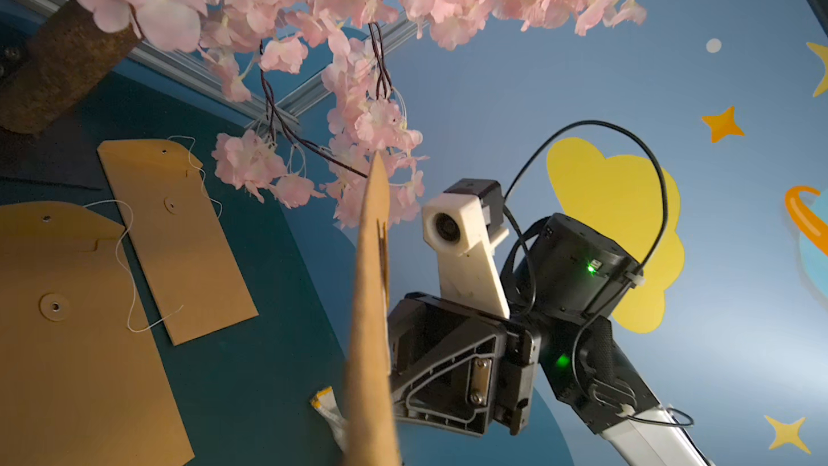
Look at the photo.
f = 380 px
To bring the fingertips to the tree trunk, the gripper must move 231mm to the left, 76mm up and 282mm forward.
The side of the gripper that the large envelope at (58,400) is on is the left.
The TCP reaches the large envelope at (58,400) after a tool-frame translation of 236mm to the left, 152mm down and 155mm forward.
